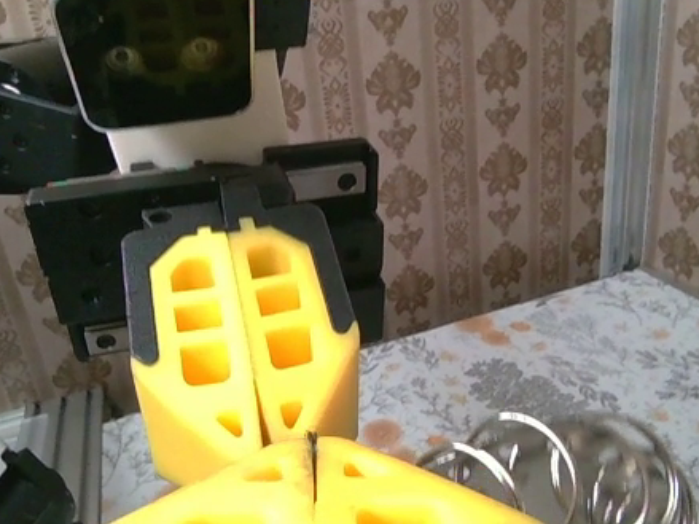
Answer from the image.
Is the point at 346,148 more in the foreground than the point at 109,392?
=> yes
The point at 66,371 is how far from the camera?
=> 71.3 cm
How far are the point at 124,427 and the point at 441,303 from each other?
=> 43.6 cm
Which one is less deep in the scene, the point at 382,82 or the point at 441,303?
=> the point at 382,82
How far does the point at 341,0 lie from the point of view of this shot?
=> 66.1 cm
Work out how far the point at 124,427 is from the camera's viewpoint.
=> 66.2 cm
